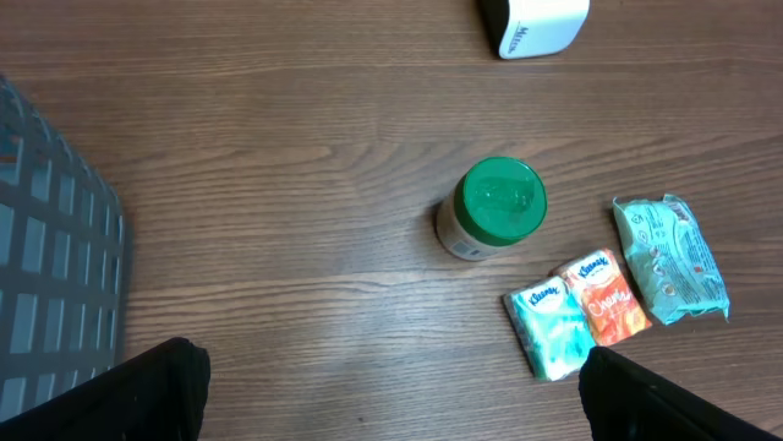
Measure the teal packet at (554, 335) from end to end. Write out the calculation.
True size ~ 7.3 cm
Edge pixels: (534, 286), (570, 372)
Size in pixels = sqrt((570 - 534)**2 + (372 - 286)**2) = 93 px
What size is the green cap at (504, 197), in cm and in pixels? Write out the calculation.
True size ~ 6.9 cm
Edge pixels: (469, 233), (532, 170)
Size in pixels = sqrt((532 - 469)**2 + (233 - 170)**2) = 89 px
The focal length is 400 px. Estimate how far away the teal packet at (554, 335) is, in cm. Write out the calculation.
Depth = focal length * true size / size in pixels = 400 * 7.3 / 93 = 31.4 cm
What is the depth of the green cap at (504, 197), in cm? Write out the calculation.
Depth = focal length * true size / size in pixels = 400 * 6.9 / 89 = 31.0 cm
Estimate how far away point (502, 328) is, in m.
0.349
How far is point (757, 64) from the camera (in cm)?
48.0
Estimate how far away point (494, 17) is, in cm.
42.0
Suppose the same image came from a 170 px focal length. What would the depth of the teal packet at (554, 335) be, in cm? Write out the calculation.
Depth = focal length * true size / size in pixels = 170 * 7.3 / 93 = 13.3 cm
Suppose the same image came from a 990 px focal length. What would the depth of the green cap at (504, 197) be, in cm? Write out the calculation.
Depth = focal length * true size / size in pixels = 990 * 6.9 / 89 = 76.8 cm
